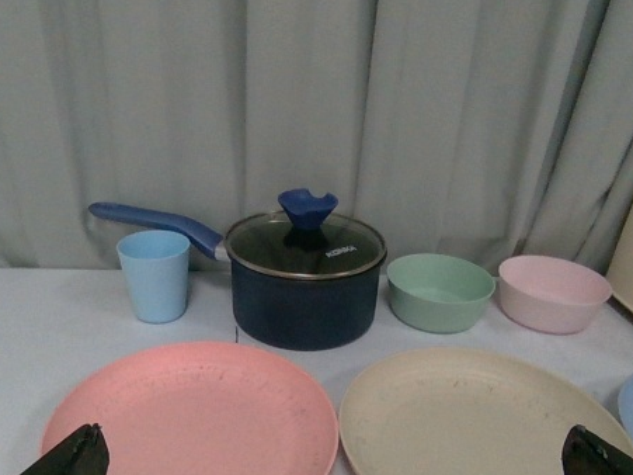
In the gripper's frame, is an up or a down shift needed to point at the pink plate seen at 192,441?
down
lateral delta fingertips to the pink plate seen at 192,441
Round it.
left 7 cm
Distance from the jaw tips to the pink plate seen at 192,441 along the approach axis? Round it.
about 26 cm
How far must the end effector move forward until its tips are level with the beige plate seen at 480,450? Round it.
about 25 cm
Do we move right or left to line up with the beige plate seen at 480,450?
right
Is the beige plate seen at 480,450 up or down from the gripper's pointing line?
down
